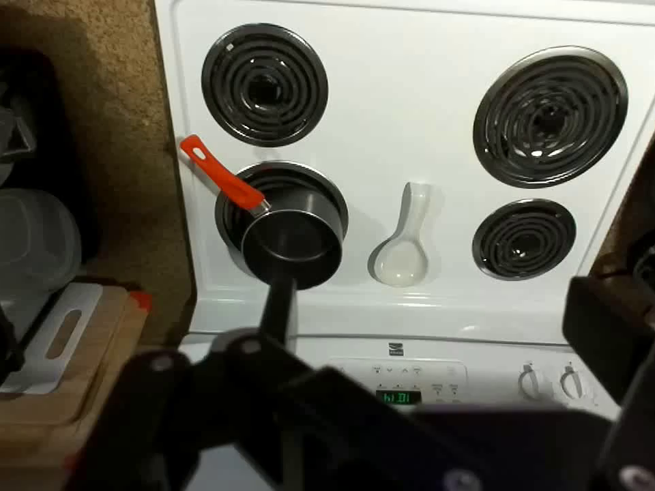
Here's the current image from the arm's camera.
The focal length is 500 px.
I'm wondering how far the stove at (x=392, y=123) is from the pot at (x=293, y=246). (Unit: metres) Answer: About 0.263 m.
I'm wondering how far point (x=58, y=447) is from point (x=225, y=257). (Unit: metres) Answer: About 0.397 m.
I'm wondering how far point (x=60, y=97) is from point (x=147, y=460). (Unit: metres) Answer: About 0.847 m.
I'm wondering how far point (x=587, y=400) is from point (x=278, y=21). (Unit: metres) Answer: About 0.774 m.
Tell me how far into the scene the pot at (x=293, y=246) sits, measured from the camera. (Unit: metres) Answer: Estimated at 0.859 m.
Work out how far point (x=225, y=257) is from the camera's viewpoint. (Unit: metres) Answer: 0.945 m, roughly.
